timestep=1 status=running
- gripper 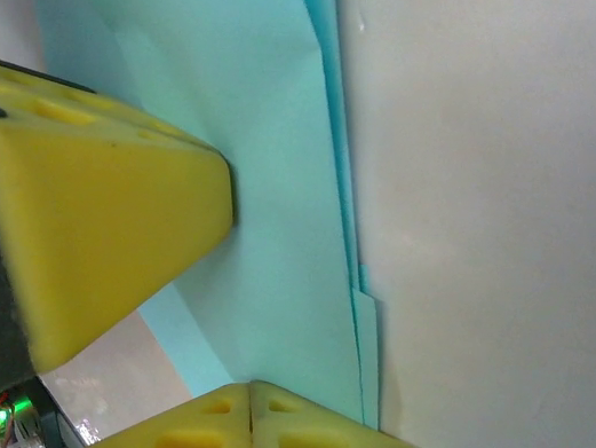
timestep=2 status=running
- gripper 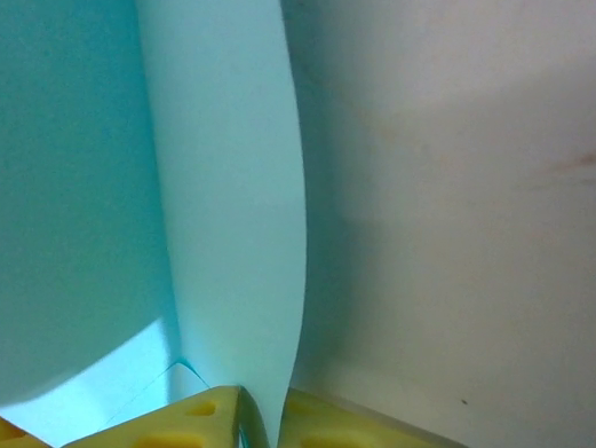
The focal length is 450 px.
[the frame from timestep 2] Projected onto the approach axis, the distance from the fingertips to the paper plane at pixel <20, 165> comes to 0.014 m.
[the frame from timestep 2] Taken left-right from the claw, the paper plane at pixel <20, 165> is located 0.045 m left.
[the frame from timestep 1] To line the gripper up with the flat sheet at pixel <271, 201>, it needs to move 0.003 m right.
